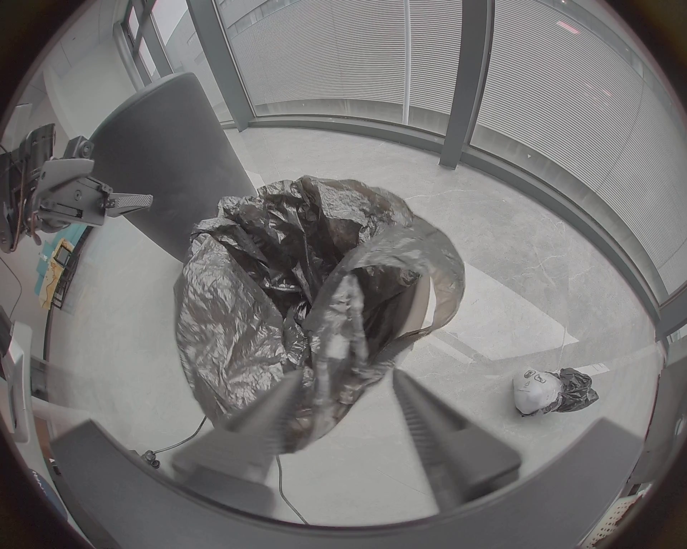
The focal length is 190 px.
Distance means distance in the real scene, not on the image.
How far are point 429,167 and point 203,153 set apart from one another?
0.665 metres

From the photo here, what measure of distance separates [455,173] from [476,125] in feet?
0.707

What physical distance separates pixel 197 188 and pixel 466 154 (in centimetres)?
82.9

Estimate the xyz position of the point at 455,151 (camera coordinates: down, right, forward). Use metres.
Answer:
(-0.421, 0.382, 0.494)

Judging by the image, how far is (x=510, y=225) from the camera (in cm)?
40.3

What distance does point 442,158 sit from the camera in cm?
54.5

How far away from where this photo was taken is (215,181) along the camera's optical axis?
0.326 metres

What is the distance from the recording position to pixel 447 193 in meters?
0.485

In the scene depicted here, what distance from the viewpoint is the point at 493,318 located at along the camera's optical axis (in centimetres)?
31.9

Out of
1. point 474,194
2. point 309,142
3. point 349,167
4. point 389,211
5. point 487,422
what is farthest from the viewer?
point 309,142

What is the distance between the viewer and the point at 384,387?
30.2 centimetres

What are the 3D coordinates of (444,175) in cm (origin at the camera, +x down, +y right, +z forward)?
(-33.5, 34.0, 52.8)

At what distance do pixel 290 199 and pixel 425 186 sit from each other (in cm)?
47.6

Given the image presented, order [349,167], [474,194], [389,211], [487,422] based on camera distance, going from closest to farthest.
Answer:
[389,211]
[487,422]
[474,194]
[349,167]

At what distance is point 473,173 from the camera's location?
521mm

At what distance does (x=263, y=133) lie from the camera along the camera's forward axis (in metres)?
0.955

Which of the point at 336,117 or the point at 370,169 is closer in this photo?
the point at 370,169

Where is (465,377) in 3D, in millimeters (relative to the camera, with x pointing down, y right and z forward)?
(193, 232, 284)

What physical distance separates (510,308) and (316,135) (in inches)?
41.05

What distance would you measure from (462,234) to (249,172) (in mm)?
860

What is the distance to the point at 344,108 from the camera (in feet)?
2.375

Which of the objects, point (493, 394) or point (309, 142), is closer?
point (493, 394)

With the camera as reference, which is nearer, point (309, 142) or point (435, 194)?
point (435, 194)
